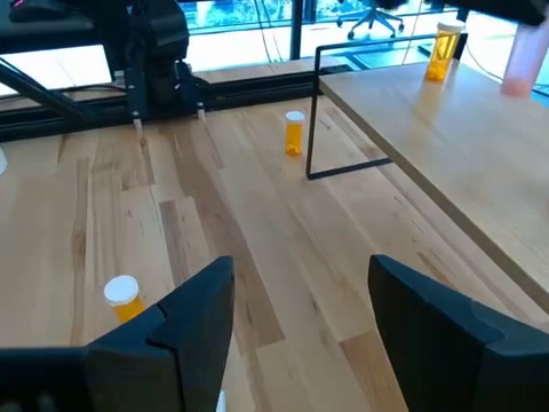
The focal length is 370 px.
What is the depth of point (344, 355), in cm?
32.8
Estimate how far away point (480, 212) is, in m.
0.256
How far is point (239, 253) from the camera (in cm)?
41.5
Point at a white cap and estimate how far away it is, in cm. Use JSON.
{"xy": [121, 287], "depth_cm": 30.4}
